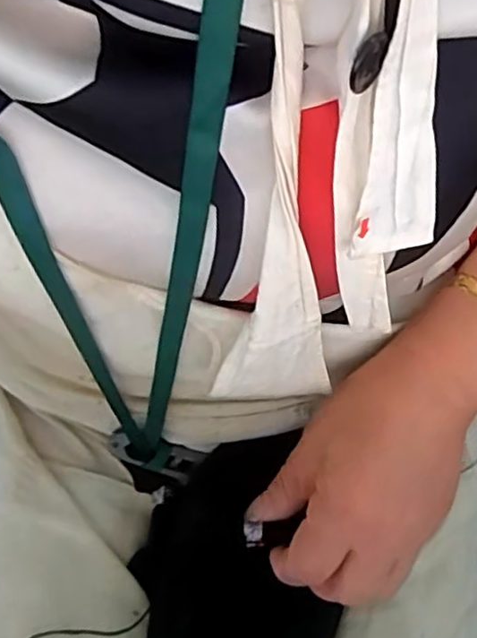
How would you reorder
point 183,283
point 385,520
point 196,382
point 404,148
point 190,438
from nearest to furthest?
1. point 404,148
2. point 183,283
3. point 385,520
4. point 196,382
5. point 190,438

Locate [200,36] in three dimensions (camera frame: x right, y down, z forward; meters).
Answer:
(-0.008, -0.071, 0.172)

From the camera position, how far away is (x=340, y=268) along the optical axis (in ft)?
0.716

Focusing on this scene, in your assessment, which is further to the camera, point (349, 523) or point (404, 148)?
point (349, 523)

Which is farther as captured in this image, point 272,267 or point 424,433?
point 424,433

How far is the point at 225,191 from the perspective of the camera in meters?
0.210

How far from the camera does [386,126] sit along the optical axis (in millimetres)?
176

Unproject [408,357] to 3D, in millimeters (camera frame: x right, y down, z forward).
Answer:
(80, 19, 293)

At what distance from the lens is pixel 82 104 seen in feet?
0.627

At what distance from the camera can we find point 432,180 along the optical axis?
19.2 cm

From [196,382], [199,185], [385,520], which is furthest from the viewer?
[196,382]

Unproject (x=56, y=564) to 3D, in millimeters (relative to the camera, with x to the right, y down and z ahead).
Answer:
(-98, 137, 364)

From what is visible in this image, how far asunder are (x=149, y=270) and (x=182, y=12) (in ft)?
0.335

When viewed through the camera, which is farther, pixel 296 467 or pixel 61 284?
pixel 296 467

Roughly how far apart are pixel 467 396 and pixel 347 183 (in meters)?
0.147

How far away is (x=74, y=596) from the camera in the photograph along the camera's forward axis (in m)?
0.357

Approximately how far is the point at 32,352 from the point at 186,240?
154 millimetres

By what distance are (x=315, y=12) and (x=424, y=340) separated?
0.166 meters

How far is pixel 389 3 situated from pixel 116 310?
158mm

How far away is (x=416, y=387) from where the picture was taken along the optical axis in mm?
286

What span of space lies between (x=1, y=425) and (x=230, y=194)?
10.47 inches

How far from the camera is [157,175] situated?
0.210 m

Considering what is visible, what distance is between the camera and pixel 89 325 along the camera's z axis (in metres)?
0.278
